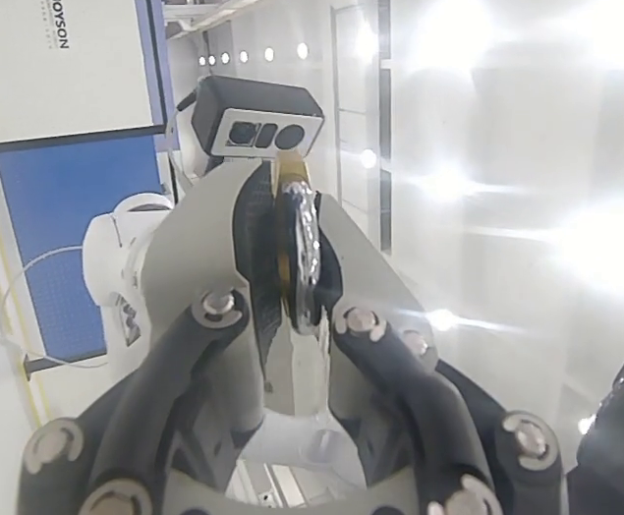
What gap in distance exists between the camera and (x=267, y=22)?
6560 mm

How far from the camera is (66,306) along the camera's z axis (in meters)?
3.248

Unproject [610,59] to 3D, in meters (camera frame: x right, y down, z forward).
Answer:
(2.513, -1.648, 3.741)

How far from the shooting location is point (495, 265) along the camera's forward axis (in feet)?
16.510

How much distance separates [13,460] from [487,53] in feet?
16.588

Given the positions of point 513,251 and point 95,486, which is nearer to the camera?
point 95,486

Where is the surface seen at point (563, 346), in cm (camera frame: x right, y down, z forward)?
(244.6, 86.4, 464.0)

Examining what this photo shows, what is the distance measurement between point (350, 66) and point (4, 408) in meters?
5.309

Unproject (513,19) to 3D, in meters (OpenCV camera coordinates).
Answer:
(1.933, -2.268, 4.259)

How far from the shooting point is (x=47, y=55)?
2.612 meters

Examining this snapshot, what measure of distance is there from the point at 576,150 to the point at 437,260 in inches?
80.52

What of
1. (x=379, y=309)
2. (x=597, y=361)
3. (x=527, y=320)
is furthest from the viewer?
(x=527, y=320)

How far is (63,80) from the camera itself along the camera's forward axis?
268.6 cm

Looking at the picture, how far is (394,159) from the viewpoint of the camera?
5.839 meters

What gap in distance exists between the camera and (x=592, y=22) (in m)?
3.770

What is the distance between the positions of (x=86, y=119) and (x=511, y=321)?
174.12 inches

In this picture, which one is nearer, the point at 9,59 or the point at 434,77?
the point at 9,59

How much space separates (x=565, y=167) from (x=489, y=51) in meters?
1.374

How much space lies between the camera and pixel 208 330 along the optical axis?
88 mm

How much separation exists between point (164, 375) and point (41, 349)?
3.775 meters

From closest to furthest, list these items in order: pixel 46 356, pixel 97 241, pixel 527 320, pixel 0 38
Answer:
pixel 97 241 → pixel 0 38 → pixel 46 356 → pixel 527 320

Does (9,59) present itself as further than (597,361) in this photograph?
No

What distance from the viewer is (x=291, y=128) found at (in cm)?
25.2
